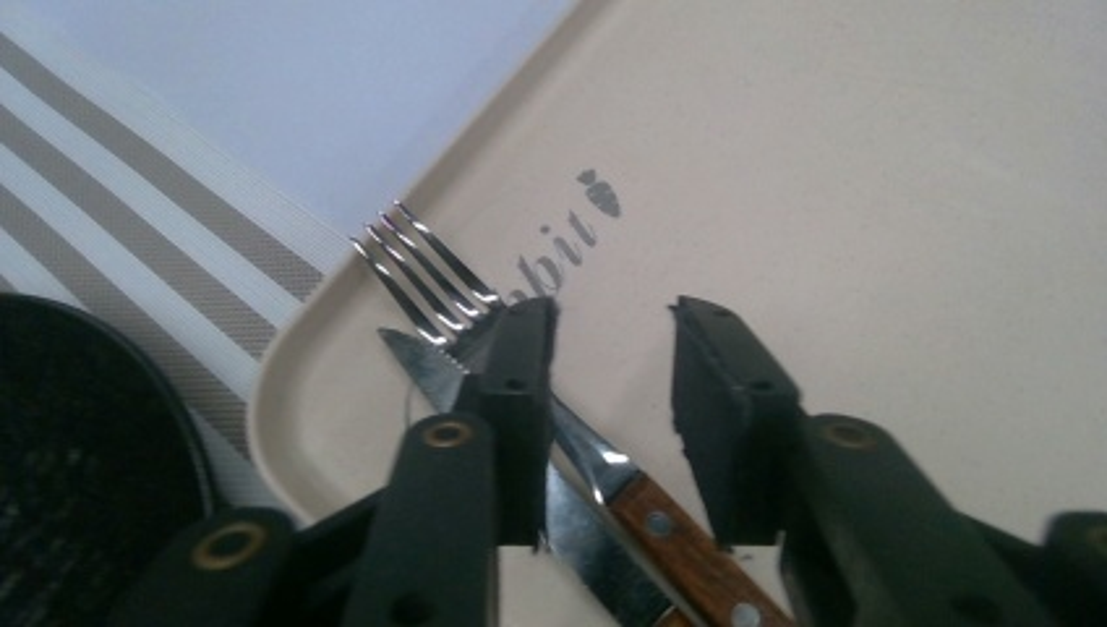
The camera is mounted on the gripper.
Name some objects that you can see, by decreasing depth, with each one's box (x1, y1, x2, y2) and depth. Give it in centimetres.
- striped placemat: [0, 8, 347, 504]; 20.7 cm
- fork with wooden handle: [355, 201, 791, 627]; 17.3 cm
- beige tray: [251, 0, 1107, 538]; 17.2 cm
- knife with wooden handle: [379, 329, 794, 627]; 13.1 cm

